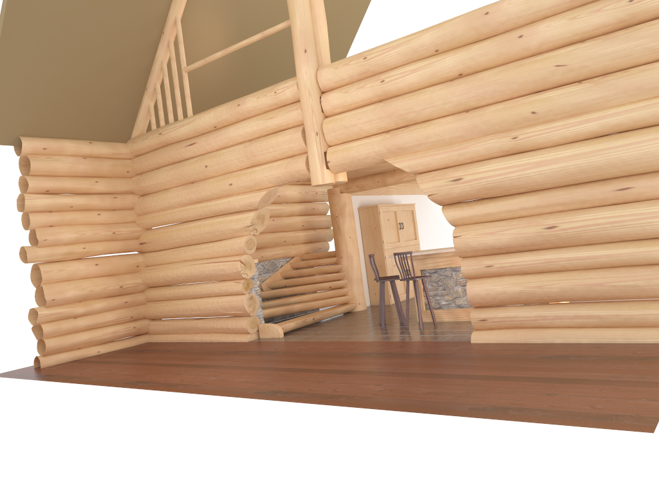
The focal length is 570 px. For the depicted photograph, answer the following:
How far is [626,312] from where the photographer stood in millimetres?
6749

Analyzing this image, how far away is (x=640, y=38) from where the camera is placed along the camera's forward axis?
645 cm

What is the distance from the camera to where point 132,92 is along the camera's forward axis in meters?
12.0

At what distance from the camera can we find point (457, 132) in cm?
787

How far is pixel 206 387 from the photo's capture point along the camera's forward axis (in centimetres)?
723

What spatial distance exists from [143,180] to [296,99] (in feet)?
14.5

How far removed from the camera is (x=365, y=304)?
13.4 m

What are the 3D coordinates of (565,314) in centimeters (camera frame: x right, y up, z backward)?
(297, -85, -718)

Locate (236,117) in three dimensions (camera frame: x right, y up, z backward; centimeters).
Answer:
(-172, 239, -1053)

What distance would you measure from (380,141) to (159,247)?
19.7ft

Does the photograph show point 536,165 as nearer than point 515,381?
No

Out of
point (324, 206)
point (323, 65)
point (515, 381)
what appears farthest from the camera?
point (324, 206)

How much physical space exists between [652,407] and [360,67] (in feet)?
20.5

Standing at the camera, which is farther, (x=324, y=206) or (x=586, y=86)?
(x=324, y=206)

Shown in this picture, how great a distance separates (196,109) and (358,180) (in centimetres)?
419

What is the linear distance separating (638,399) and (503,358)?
2.09m

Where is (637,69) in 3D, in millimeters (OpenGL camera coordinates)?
(3536, 2036, -6553)

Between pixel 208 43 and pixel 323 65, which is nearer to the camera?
pixel 323 65

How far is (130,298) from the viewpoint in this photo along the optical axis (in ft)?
40.2

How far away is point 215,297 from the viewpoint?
36.8 feet

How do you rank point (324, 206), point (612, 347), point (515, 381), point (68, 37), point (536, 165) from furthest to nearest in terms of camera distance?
point (324, 206) → point (68, 37) → point (536, 165) → point (612, 347) → point (515, 381)

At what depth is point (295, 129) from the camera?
9.64 meters

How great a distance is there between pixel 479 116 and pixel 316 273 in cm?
661
